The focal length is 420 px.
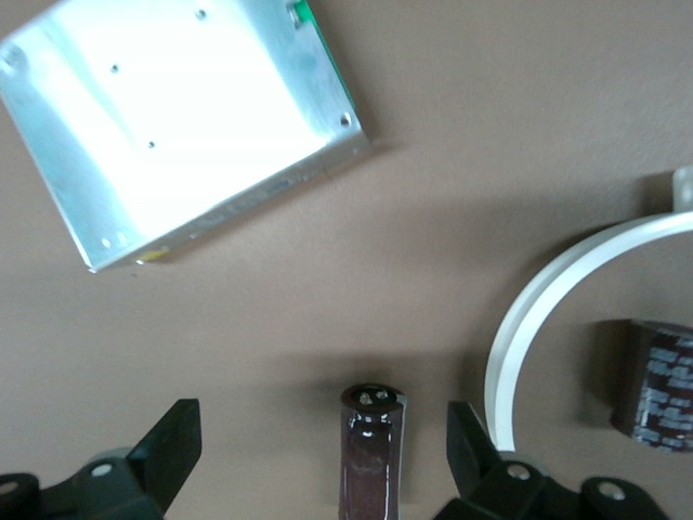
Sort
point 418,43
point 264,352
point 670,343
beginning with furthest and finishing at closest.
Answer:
point 264,352 > point 418,43 > point 670,343

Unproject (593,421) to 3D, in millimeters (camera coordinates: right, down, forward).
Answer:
(114, 73, 194)

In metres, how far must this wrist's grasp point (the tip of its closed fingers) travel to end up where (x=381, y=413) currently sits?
0.03

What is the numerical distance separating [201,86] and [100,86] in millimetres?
43

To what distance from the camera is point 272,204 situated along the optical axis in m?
0.20

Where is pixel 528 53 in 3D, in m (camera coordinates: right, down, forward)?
(0.077, -0.091, 0.179)

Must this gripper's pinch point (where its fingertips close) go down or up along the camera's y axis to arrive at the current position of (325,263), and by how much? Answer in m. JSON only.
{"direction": "up", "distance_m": 0.063}

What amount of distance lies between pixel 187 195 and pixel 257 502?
0.17 meters

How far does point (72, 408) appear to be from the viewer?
9.11 inches

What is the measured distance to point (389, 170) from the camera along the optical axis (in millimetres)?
193

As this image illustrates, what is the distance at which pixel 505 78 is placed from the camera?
18.2 centimetres

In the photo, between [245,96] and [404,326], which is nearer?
[245,96]

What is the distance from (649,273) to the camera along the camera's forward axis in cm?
18.3

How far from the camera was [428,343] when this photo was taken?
200 millimetres

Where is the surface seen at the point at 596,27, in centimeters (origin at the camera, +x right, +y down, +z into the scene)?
(10.3, -10.0, 17.5)

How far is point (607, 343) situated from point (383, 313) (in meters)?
0.10

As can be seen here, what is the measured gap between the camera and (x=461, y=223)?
0.19 meters

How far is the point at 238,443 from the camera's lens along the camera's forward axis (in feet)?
0.72

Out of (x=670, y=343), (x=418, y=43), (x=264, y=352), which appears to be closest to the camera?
(x=670, y=343)

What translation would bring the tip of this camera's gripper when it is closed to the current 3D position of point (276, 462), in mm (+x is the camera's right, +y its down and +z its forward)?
(-28, 41, 54)

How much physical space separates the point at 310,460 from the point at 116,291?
5.29 inches

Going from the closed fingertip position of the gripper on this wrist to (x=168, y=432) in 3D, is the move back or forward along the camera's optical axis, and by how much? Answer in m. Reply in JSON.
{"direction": "back", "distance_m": 0.039}

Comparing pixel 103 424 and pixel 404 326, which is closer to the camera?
pixel 404 326

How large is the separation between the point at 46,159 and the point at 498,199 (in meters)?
0.20

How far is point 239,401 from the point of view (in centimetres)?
21.7

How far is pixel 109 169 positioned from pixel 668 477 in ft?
0.93
